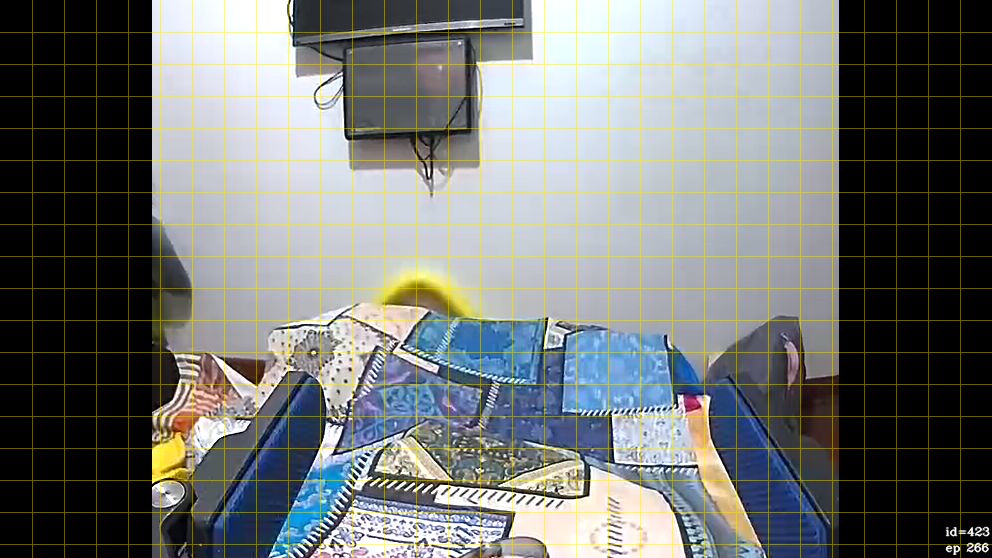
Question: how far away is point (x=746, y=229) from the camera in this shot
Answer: 165 cm

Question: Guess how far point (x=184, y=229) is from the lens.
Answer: 178 cm

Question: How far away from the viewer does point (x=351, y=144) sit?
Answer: 167 cm

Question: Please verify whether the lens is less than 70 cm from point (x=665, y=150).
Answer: No

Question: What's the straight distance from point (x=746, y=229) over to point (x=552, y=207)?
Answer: 64 cm

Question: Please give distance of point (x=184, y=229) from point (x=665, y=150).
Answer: 169 cm

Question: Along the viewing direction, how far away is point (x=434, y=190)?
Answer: 169 cm

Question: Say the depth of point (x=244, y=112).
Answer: 167 cm

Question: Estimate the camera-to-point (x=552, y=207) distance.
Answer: 168 cm

